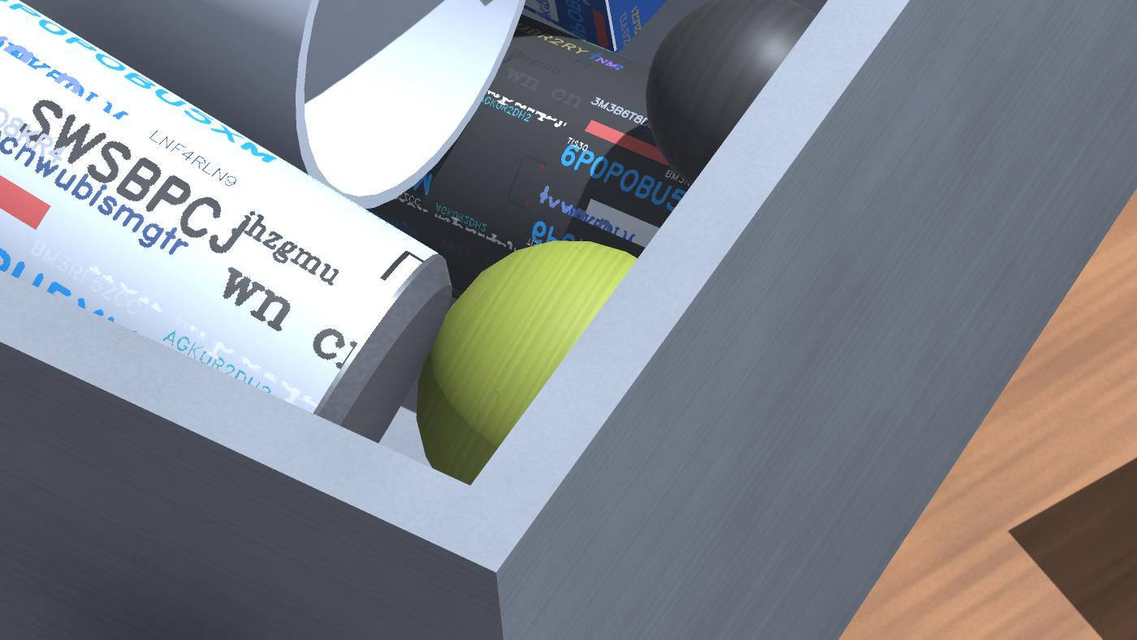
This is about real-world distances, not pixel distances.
distance from point x=240, y=608 to point x=545, y=450 is roughly 7.6 cm
The camera's distance to point x=545, y=450 comes out to 74.9 cm.
Taking depth into account, point x=704, y=95 and point x=657, y=466 are 12.4 cm apart.
The camera sees point x=576, y=252 at a depth of 89.1 cm.
From where the picture was taken, point x=704, y=95 is about 88.6 cm away.
The camera is separated from point x=657, y=466 by 78.4 cm.
Looking through the camera, point x=240, y=608 is about 79.4 cm away.
Point x=642, y=120 has a depth from the camera of 93.1 cm.
